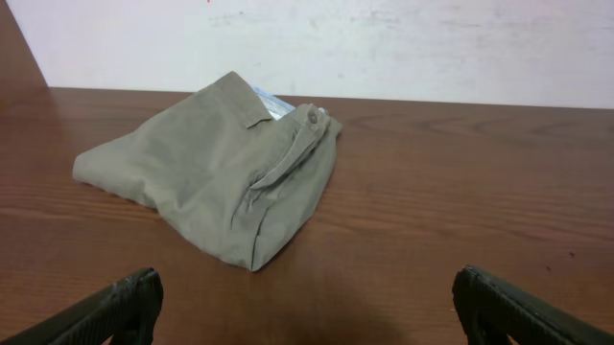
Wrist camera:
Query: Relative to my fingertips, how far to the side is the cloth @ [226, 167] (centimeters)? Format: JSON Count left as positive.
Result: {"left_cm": 9.3}
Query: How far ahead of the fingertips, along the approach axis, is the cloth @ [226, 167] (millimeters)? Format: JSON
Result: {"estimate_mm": 248}
